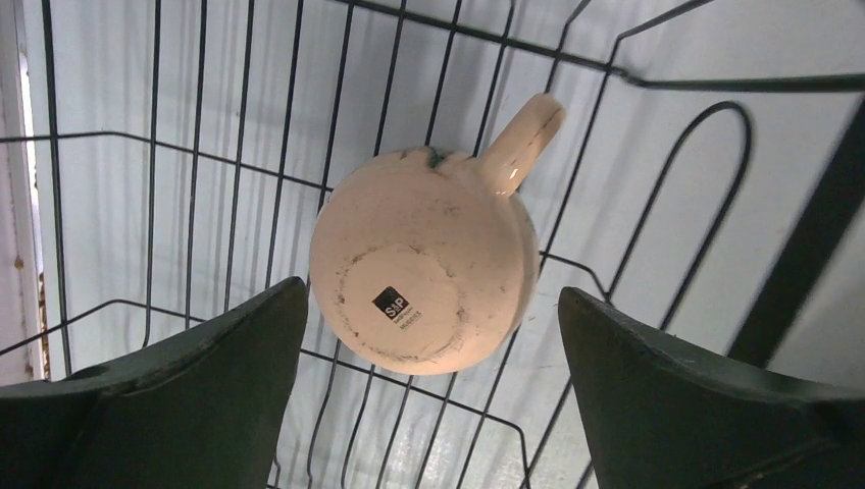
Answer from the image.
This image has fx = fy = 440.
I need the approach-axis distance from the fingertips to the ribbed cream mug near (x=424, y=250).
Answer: 1.5 cm
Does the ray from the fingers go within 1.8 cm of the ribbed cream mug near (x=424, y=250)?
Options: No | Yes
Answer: Yes
